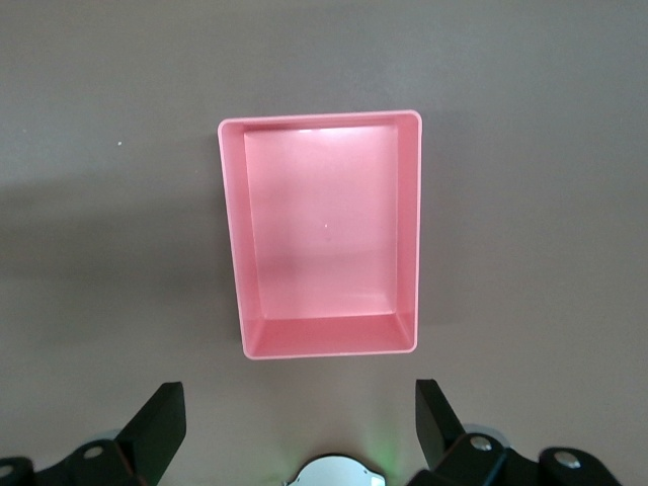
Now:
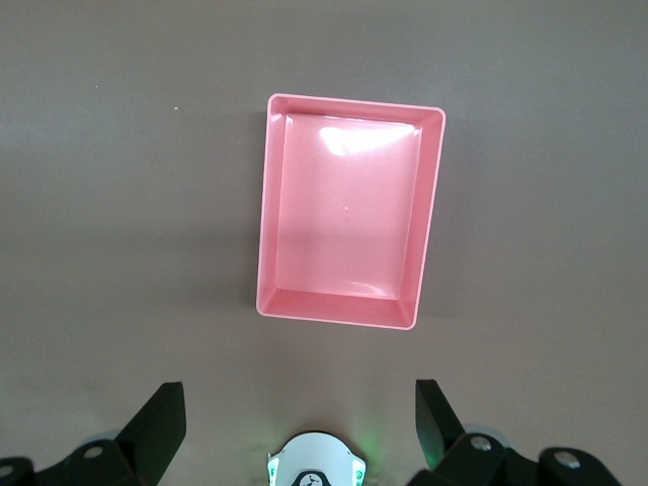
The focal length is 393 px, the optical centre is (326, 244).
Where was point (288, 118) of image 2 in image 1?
[246, 139]
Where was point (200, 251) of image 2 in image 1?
[176, 293]
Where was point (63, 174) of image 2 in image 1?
[8, 232]
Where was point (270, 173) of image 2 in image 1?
[235, 206]
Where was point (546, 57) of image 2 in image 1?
[525, 28]
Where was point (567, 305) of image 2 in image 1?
[574, 293]
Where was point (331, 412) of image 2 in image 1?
[341, 434]
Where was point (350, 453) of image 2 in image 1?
[367, 471]
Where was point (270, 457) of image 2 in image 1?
[286, 484]
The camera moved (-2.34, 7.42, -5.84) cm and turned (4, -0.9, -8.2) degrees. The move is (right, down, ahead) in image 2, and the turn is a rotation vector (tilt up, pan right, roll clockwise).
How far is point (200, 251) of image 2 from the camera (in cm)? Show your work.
Same point in image 1: (176, 293)
Lens distortion: small
Corrected for the turn = (176, 293) rotated by (-4, 0.9, 8.2) degrees = (174, 299)
Disparity in y = 299 - 251 = 48 px
Pixels from centre = 299 - 244 = 55 px
Depth = (focal length · move down - pixels from centre · move ahead) / disparity = (393 · 7.42 - 55 · (-5.84)) / 48 = (2916.06 - (-321.2)) / 48 = 3237.26 / 48 = 67.4 cm
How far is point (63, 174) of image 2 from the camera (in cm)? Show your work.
Same point in image 1: (8, 232)
Lens distortion: small
Corrected for the turn = (8, 232) rotated by (-4, 0.9, 8.2) degrees = (22, 215)
Disparity in x = 22 - 63 = -41 px
Pixels from centre = 22 - 326 = -304 px
Depth = (focal length · move right - pixels from centre · move ahead) / disparity = (393 · (-2.34) - (-304) · (-5.84)) / (-41) = (-919.62 - 1775.36) / (-41) = -2694.98 / (-41) = 65.7 cm
